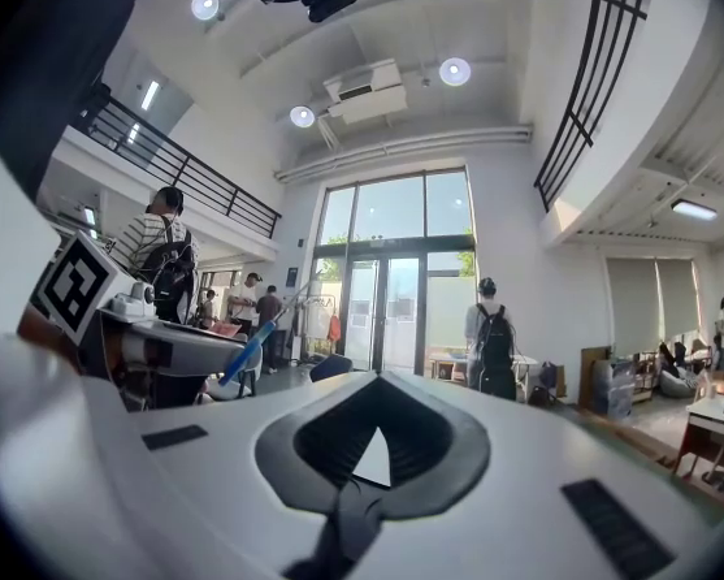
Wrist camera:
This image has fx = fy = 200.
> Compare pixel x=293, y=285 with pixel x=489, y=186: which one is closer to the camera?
Pixel x=489, y=186.
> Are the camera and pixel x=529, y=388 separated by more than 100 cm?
Yes.
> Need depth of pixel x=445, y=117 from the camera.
Approximately 327 cm.
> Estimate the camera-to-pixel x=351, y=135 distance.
Approximately 426 cm.
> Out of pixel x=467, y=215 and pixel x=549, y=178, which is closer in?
Pixel x=549, y=178.
